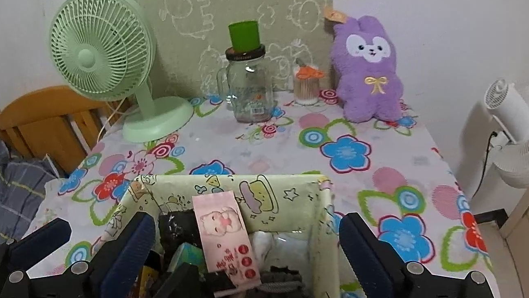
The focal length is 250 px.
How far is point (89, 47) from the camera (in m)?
0.322
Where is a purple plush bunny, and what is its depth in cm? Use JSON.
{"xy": [362, 54], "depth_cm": 40.4}
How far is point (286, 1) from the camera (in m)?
0.457
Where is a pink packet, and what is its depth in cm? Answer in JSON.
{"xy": [224, 236], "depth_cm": 19.9}
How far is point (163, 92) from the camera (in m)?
0.631
